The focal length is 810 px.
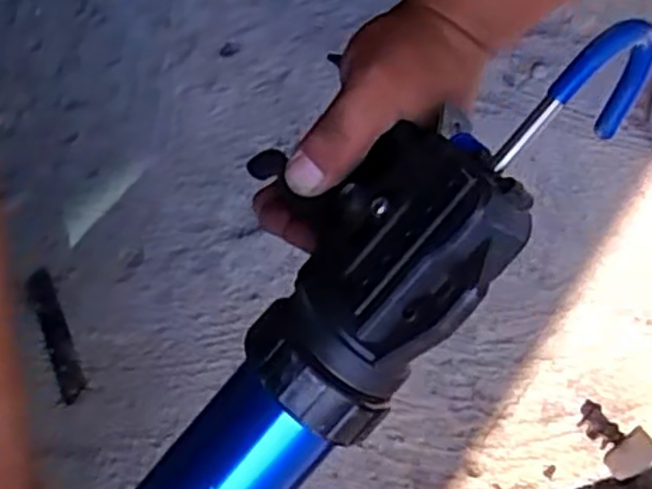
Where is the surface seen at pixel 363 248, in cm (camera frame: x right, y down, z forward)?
(1.6, 0.1, 34.2)

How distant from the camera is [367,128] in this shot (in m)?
0.362

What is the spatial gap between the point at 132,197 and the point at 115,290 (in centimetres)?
7.7

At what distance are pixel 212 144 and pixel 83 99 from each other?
0.381ft

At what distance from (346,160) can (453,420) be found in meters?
0.301

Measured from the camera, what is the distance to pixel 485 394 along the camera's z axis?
0.619m

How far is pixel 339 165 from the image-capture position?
0.370 metres

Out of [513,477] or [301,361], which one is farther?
[513,477]

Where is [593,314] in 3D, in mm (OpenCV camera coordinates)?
(210, 52, 642)

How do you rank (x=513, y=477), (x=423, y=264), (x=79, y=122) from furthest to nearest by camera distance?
(x=79, y=122) → (x=513, y=477) → (x=423, y=264)

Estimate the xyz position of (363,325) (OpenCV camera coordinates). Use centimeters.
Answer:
(1.4, 3.0, 32.2)

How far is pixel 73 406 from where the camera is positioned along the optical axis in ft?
2.008

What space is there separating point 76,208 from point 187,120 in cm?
11.6

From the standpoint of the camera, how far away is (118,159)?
66.4 cm

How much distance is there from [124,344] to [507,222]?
1.286 feet

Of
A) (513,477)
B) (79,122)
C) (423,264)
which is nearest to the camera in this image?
(423,264)

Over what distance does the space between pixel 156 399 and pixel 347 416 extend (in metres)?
0.324

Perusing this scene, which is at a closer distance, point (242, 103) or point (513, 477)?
point (513, 477)

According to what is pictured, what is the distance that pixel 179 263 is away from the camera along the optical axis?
0.641 metres

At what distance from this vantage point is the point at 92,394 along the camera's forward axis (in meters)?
0.614

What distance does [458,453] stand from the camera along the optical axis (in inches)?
23.72

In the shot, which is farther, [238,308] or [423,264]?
[238,308]

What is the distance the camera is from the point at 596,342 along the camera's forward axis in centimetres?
63.5
